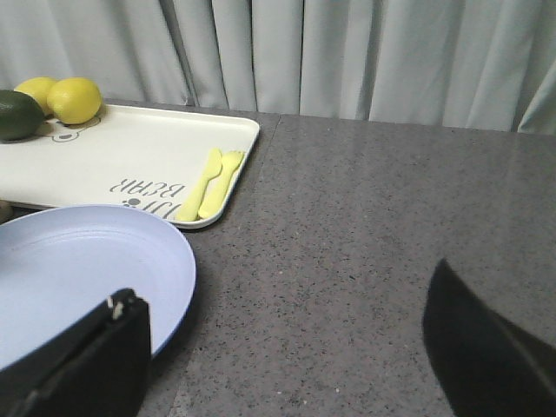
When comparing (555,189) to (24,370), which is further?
(555,189)

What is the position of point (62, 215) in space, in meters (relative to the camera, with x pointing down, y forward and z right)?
(0.018, 0.435, -0.215)

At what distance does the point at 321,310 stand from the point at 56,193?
1.115 ft

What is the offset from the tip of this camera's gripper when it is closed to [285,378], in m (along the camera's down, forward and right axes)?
(0.101, 0.203, 0.005)

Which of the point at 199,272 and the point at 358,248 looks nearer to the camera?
the point at 199,272

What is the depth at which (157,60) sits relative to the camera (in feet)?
2.293

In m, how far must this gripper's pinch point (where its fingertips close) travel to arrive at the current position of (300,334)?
0.248

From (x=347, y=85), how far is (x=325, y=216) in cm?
28.7

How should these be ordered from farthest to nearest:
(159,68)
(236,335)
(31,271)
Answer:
(159,68), (31,271), (236,335)

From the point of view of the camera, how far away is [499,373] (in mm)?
80

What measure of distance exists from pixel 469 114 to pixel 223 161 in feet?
1.280

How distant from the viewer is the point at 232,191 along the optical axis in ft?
1.696

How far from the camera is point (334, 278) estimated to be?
0.403m

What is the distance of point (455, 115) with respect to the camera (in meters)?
0.672

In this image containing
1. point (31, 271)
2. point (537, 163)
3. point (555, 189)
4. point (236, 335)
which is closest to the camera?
point (236, 335)

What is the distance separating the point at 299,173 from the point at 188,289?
0.828ft

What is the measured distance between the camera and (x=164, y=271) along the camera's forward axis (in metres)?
0.395

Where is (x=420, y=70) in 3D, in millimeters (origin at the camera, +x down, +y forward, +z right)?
(-189, 638, 216)

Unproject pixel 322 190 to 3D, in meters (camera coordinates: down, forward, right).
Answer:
(-0.010, 0.523, 0.058)

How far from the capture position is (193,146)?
60.1cm

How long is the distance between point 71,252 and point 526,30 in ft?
2.059

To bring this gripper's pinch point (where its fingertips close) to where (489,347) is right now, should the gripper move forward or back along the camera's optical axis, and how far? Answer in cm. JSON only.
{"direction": "back", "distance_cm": 3.3}

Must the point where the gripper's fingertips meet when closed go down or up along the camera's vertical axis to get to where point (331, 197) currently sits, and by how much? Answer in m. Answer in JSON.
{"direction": "up", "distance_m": 0.033}

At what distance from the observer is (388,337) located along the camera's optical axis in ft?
1.150

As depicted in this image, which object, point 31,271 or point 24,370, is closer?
point 24,370

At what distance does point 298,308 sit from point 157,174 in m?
0.270

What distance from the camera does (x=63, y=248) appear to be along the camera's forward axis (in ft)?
1.394
